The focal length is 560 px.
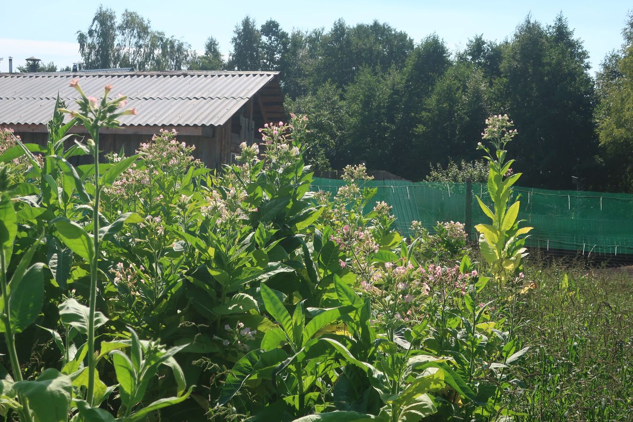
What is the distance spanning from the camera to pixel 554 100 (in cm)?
3578

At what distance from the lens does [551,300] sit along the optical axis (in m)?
4.77

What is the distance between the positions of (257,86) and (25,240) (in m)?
13.0

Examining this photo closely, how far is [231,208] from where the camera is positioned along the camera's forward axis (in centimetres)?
228

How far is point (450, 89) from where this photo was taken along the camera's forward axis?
3991 centimetres

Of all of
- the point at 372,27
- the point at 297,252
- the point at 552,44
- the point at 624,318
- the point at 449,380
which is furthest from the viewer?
the point at 372,27

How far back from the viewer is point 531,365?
292 cm

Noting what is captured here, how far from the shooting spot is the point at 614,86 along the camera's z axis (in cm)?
3281

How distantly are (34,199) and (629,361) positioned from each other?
3220 millimetres

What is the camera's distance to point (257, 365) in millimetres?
1765

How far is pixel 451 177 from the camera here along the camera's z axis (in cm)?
2745

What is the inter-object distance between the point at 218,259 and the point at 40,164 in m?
1.09

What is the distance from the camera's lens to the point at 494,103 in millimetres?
39188

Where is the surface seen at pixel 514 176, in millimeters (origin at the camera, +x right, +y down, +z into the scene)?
(1816, -321, 5152)

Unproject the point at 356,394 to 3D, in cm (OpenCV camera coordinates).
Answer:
(13, 60, 185)

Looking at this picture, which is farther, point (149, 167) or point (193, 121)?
point (193, 121)

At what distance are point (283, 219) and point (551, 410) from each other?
4.98 feet

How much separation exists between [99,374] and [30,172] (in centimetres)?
100

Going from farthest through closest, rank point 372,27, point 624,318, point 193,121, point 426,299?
point 372,27 > point 193,121 > point 624,318 > point 426,299

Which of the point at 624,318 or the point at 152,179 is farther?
the point at 624,318

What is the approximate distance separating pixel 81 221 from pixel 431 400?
1.84 metres

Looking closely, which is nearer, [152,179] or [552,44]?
[152,179]

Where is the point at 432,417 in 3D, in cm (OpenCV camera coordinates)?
(44, 79, 215)
